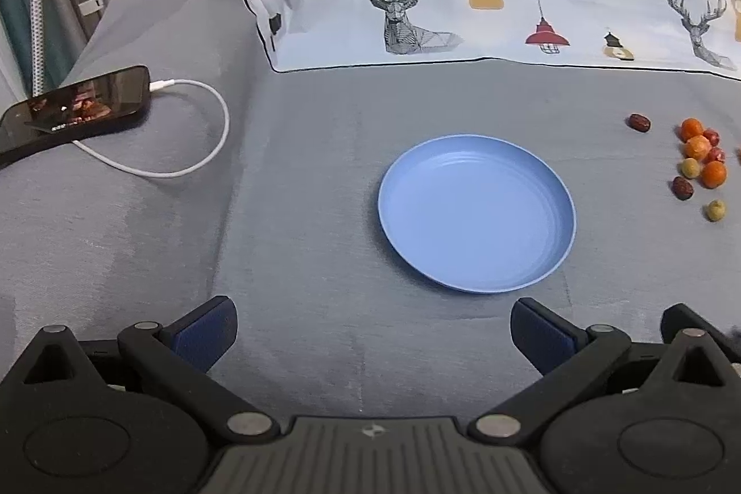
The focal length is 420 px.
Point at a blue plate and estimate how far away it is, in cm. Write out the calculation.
Pixel: (476, 215)
Edges: (378, 189), (574, 238)
Span in pixels = sqrt((574 - 378)^2 + (238 - 189)^2) = 202 px
True span: about 19.9 cm
Depth = focal length * true span / span in pixels = 420 * 19.9 / 202 = 41.4 cm
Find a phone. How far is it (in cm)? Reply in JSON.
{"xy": [73, 111], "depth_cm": 28.5}
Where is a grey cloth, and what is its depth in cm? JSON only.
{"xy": [303, 262], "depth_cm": 39.5}
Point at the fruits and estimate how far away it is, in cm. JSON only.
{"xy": [702, 159], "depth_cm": 45.1}
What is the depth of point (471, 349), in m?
0.334
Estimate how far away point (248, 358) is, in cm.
33.4
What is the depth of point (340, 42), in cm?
63.5
